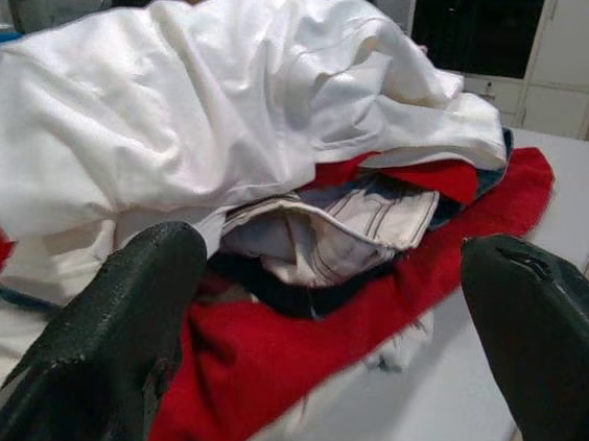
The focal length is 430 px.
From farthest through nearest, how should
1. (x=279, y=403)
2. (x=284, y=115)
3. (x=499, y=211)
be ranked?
(x=499, y=211) > (x=284, y=115) > (x=279, y=403)

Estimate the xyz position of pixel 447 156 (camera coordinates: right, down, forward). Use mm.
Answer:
(111, -46, 310)

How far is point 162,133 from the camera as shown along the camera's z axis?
245mm

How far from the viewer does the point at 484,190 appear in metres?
0.335

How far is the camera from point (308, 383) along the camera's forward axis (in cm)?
21.2

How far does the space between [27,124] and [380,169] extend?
8.77 inches

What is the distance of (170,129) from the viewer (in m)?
0.248

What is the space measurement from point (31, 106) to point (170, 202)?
0.300 feet

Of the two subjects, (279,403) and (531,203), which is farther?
(531,203)

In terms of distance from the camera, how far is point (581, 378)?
0.206 ft

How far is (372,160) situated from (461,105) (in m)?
0.109

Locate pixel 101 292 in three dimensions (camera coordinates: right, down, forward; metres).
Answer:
(-0.031, 0.011, 0.067)

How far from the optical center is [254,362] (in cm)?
20.5

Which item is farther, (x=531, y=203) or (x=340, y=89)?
(x=531, y=203)

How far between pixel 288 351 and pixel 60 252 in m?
0.132

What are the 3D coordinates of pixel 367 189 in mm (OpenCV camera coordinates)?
(54, -23, 318)

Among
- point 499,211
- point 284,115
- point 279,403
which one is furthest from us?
point 499,211

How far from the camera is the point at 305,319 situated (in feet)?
0.802

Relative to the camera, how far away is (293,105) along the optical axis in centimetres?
26.8

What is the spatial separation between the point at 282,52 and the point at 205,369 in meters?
0.199

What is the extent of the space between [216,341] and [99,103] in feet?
0.492

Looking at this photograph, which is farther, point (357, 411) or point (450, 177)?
point (450, 177)

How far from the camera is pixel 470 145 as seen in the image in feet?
1.019
